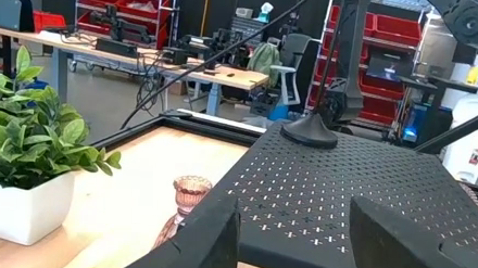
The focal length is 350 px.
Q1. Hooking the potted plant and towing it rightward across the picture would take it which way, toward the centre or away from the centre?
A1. Toward the centre.

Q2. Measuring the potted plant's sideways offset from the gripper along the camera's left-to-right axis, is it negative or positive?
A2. Negative.

